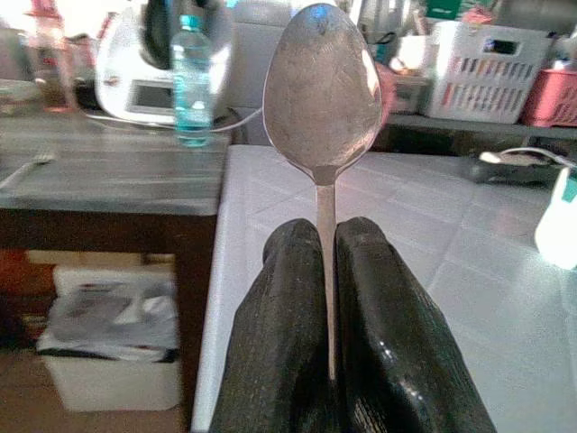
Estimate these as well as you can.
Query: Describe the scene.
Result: A gripper with two black fingers is held over a light grey surface, with a metal utensil between its fingertips. To the left is a darker table with a clear plastic bottle and a white appliance on it, and a white bin stands below. Plastic baskets and other clutter sit on a shelf in the background.
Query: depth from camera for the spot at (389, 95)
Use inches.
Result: 28.7 inches
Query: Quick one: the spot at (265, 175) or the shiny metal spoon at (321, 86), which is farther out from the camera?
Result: the spot at (265, 175)
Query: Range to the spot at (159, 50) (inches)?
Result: 30.3 inches
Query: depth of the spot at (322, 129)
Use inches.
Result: 4.8 inches
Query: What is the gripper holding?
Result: A metal spoon.
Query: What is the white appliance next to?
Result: A clear plastic bottle with a teal cap.
